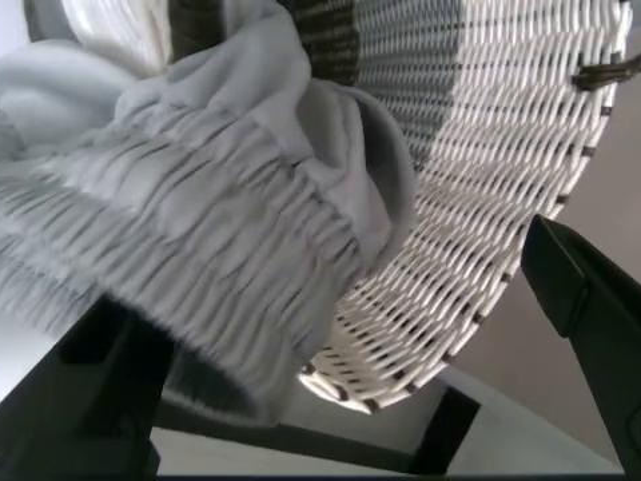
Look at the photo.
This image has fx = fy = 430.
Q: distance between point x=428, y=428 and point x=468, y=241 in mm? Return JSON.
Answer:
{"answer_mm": 759}
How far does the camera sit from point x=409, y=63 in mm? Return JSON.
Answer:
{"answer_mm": 393}
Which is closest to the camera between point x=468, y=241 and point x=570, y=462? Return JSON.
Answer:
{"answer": "point x=468, y=241"}
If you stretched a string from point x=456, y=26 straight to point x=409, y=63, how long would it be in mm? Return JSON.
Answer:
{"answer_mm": 54}
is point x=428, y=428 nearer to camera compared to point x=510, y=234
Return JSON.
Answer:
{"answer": false}
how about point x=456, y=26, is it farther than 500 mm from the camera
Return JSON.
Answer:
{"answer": false}
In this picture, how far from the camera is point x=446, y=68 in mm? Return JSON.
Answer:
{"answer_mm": 364}
